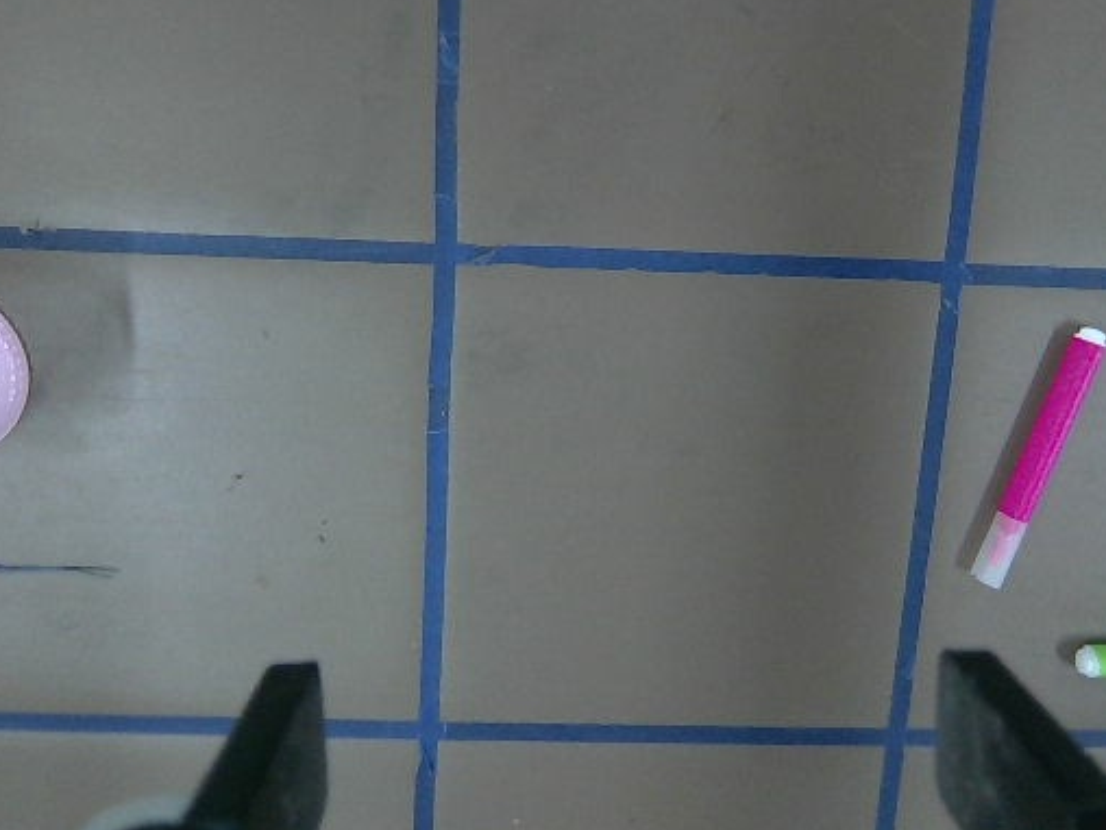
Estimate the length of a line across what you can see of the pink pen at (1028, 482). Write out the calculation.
Actual size: about 12.2 cm
Opposite edges: (985, 581), (1095, 330)
Size in the image = sqrt((1095 - 985)^2 + (581 - 330)^2) = 274 px
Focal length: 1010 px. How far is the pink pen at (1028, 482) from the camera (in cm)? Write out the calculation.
Depth = focal length * actual size / size in the image = 1010 * 12.2 / 274 = 45.0 cm
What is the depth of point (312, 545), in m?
0.439
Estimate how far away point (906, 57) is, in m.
0.396
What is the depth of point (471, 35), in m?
0.389
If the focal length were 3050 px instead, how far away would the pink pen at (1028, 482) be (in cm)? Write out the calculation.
Depth = focal length * actual size / size in the image = 3050 * 12.2 / 274 = 135.8 cm
